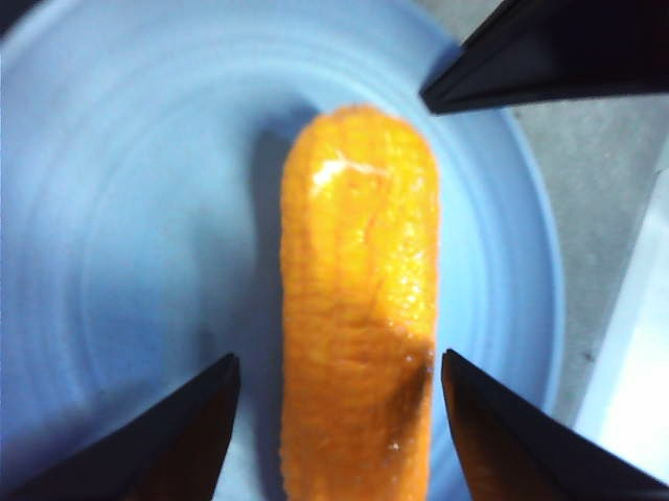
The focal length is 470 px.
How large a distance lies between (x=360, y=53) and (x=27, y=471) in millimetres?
170

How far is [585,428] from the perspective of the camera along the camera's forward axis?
0.295 meters

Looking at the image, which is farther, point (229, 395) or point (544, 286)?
point (544, 286)

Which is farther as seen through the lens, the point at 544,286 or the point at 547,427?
the point at 544,286

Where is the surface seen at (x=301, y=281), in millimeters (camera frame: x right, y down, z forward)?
(-11, 8, 129)

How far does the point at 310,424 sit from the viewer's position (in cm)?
12.7

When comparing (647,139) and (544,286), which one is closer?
(544,286)

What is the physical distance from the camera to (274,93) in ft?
0.527

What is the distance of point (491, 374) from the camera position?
22.0 cm

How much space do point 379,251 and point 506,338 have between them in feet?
0.436

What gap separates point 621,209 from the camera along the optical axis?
1.150 ft

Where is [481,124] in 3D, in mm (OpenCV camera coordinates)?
(69, -63, 237)

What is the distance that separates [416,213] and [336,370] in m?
0.048

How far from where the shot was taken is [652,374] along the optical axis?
1.081 ft

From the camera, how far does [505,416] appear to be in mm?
87

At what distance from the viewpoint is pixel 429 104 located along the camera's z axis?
17.3 cm

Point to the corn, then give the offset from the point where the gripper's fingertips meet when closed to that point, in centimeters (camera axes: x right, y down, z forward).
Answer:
(361, 313), offset (0.4, -1.3, 0.2)

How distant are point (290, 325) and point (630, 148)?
1.147 feet
